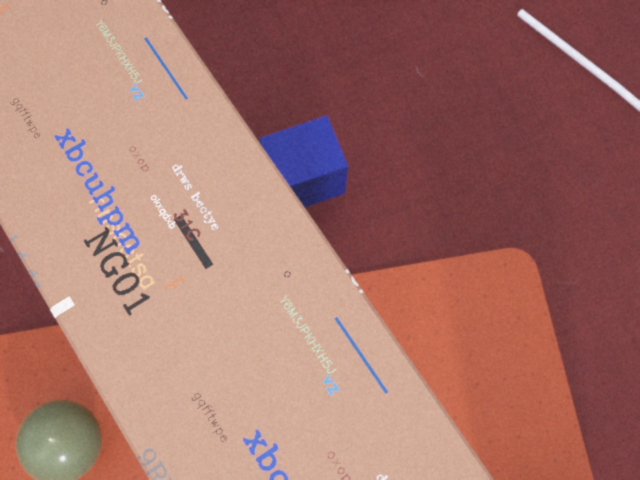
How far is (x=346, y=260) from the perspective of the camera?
0.469m

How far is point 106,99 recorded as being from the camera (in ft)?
0.636

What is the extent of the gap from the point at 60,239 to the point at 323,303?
0.188 feet

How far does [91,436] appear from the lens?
1.340 ft

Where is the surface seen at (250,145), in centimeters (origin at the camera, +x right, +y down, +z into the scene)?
(-1.5, -2.1, 19.1)

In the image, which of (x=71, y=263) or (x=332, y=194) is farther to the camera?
(x=332, y=194)

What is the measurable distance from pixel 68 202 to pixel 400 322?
0.954 ft

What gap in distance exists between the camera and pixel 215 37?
0.509 meters

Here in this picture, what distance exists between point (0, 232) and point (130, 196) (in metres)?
0.314

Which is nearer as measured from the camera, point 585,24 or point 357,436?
point 357,436

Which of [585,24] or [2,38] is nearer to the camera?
[2,38]

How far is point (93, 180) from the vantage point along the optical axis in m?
0.188

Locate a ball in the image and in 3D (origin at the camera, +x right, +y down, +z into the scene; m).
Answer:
[58,441], at (-0.120, 0.092, 0.398)

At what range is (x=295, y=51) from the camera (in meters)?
0.507

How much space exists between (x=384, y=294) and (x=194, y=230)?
284 mm

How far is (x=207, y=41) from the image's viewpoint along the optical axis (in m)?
0.508

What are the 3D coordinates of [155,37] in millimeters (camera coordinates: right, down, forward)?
(-38, -46, 199)

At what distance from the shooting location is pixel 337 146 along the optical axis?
1.463 feet
